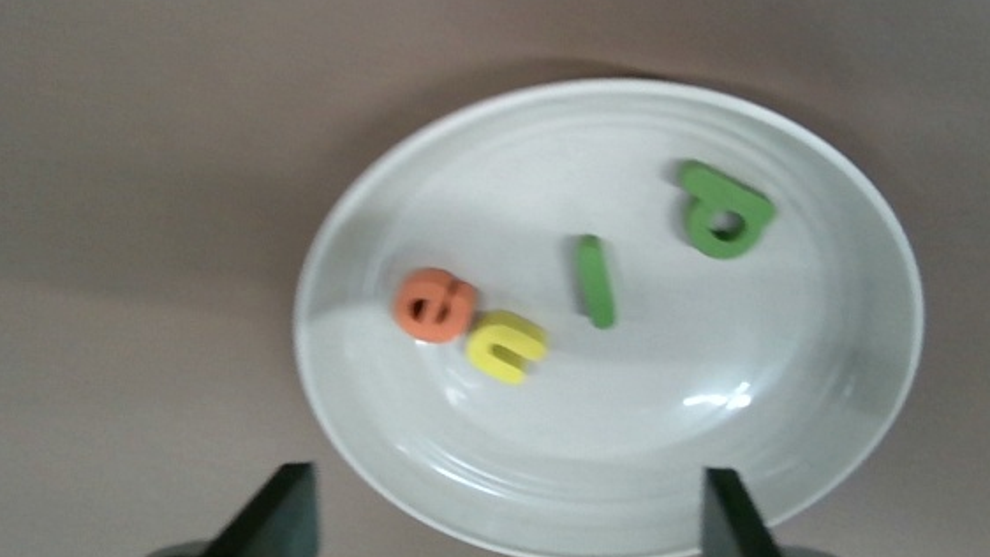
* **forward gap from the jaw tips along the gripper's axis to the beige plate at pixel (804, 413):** 8.2cm.
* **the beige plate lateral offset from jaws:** Right: 10.0cm.
